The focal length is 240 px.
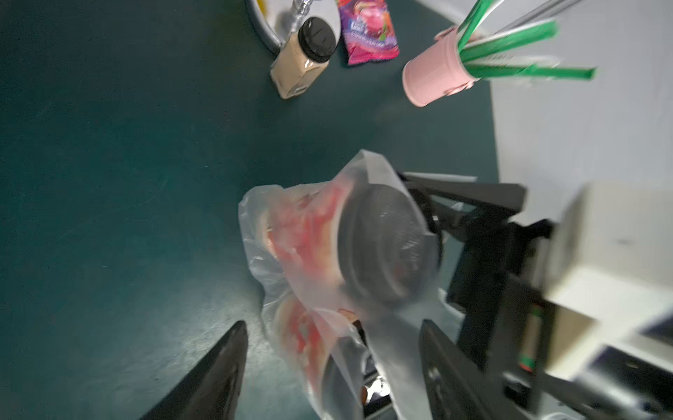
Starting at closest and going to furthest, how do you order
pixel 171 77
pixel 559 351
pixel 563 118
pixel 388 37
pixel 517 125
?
pixel 559 351 → pixel 171 77 → pixel 388 37 → pixel 563 118 → pixel 517 125

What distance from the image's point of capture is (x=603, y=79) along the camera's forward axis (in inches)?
20.39

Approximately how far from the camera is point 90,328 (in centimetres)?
22.7

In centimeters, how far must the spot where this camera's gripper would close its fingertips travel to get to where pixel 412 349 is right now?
5.3

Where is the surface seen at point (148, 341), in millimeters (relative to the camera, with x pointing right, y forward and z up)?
(-196, 249, -137)

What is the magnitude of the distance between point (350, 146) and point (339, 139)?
23 mm

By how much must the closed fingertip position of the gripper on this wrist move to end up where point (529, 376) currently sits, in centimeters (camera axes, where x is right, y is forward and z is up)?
(9.6, 2.0, -2.9)

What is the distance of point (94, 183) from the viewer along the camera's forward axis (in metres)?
0.234

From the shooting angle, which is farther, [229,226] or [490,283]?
[229,226]

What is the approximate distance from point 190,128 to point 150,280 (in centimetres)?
16.6

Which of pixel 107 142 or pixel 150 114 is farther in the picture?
pixel 150 114

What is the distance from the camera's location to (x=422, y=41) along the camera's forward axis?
517 mm

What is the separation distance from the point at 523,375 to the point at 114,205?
1.149ft

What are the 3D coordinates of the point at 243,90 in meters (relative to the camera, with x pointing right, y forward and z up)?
(-0.120, 0.314, 0.142)

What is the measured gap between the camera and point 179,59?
277 mm

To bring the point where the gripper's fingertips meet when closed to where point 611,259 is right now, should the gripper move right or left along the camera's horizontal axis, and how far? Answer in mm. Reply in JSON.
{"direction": "right", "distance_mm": 77}

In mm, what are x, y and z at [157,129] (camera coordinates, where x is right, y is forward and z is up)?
(-197, 263, 78)

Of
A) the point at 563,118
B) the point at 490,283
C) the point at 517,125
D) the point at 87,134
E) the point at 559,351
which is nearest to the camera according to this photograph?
the point at 559,351

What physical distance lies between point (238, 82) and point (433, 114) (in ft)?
1.346

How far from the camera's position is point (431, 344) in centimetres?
8.5

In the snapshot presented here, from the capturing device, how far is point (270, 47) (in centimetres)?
33.1

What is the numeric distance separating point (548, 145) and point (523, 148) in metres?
0.053

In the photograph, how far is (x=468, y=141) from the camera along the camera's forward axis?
59.6 centimetres

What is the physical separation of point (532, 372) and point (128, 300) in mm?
335

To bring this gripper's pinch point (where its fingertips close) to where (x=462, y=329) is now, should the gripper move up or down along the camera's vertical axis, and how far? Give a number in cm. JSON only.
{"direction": "down", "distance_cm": 2.0}

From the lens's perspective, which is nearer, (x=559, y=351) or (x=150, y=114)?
(x=559, y=351)

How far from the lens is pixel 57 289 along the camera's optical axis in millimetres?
217
